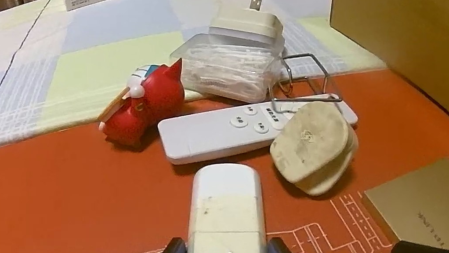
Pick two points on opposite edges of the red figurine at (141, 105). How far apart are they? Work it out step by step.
Real size ≈ 7.0 cm
Endpoints: (106, 135), (181, 71)
Apparent size = √((181 - 106)² + (135 - 71)²) = 99 px
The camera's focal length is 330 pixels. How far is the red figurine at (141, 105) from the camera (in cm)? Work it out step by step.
Distance from the camera = focal length × real size / apparent size = 330 × 7.0 / 99 = 23.3 cm
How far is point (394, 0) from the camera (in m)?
0.259
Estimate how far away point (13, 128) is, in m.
0.242
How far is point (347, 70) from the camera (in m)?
0.297
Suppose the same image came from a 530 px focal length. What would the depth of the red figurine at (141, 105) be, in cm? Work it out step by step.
Distance from the camera = focal length × real size / apparent size = 530 × 7.0 / 99 = 37.5 cm
